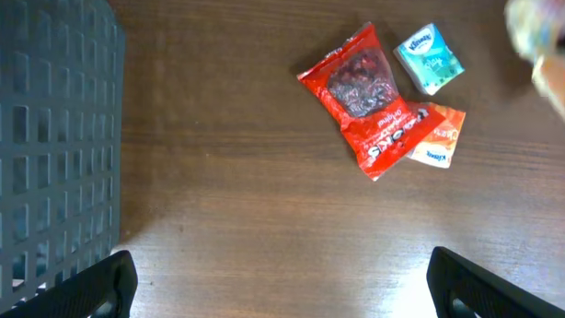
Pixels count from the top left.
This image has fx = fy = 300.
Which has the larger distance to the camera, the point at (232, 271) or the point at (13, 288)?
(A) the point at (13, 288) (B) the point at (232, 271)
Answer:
(B) the point at (232, 271)
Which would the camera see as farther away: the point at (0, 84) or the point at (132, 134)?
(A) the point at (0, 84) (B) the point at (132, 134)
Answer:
(B) the point at (132, 134)
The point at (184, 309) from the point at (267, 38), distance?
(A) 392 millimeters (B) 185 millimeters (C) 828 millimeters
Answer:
(A) 392 millimeters
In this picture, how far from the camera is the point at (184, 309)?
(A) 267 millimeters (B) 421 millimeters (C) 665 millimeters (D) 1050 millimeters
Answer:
(B) 421 millimeters
